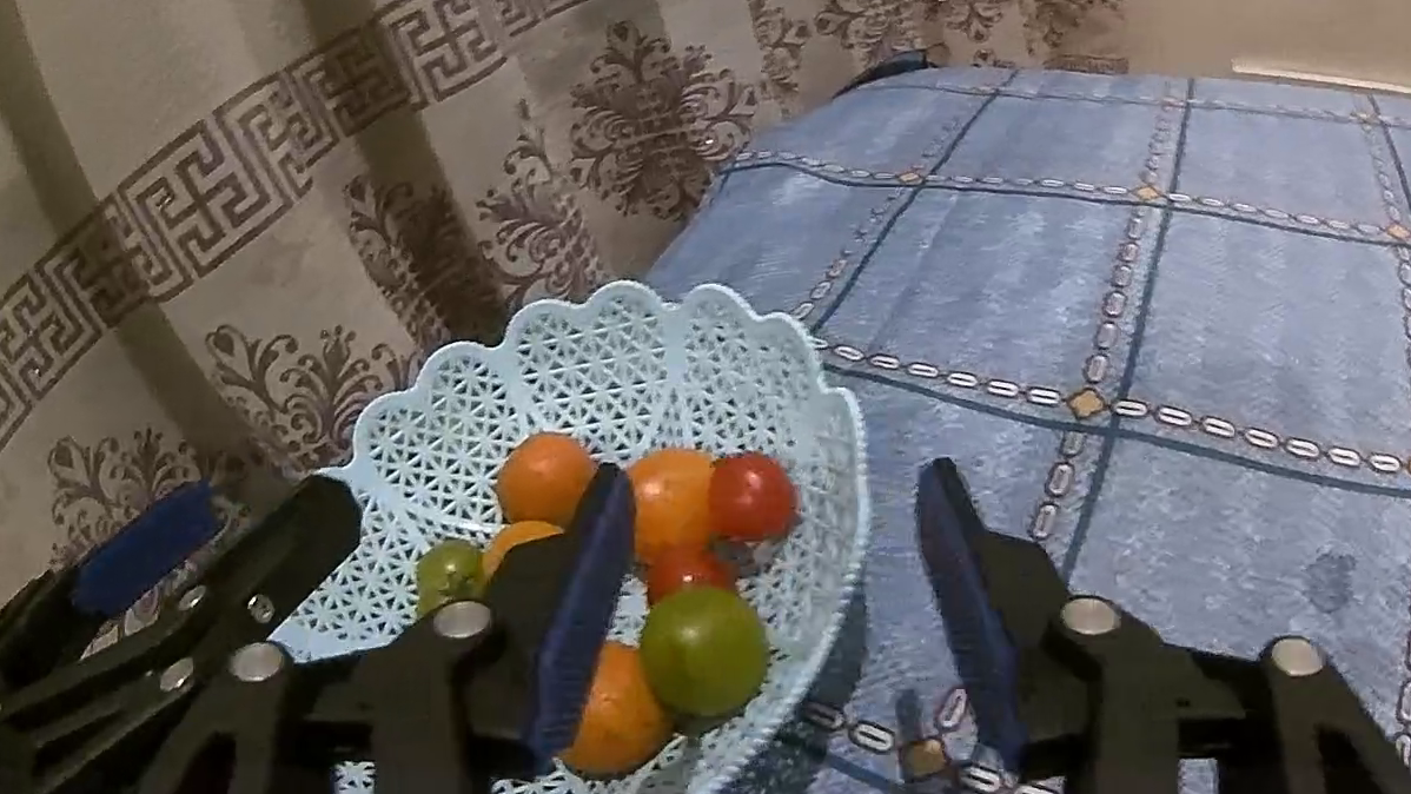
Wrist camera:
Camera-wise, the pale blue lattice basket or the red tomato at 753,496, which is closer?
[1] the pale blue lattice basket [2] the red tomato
2

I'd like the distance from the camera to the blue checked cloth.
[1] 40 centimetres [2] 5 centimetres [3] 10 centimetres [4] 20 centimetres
4

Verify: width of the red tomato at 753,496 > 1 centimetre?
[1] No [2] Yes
2

